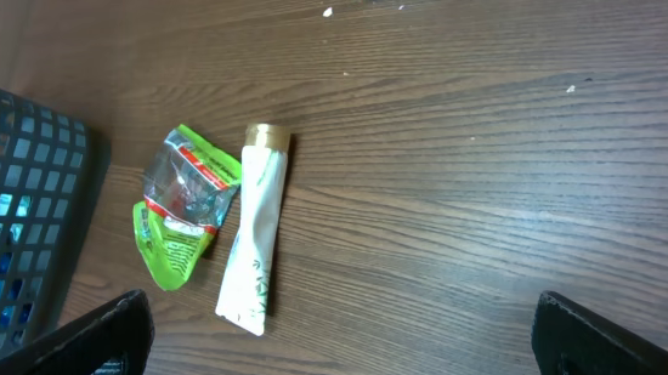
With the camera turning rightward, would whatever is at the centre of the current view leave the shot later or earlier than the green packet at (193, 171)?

later

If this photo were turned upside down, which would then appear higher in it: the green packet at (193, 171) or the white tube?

the white tube

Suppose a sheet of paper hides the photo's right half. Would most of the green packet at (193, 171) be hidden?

no

